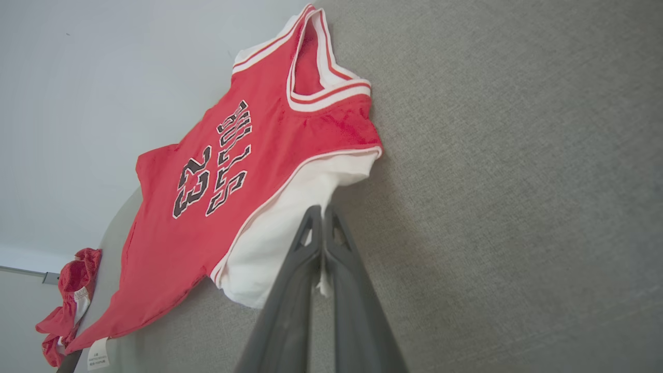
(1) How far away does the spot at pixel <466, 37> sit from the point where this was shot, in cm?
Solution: 17.8 cm
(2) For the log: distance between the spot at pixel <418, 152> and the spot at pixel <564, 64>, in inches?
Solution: 3.6 in
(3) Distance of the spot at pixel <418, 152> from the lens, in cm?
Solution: 17.2 cm
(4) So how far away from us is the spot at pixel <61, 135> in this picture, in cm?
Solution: 61.8 cm
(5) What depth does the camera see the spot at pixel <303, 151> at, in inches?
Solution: 8.9 in
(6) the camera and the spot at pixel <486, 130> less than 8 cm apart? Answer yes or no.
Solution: No
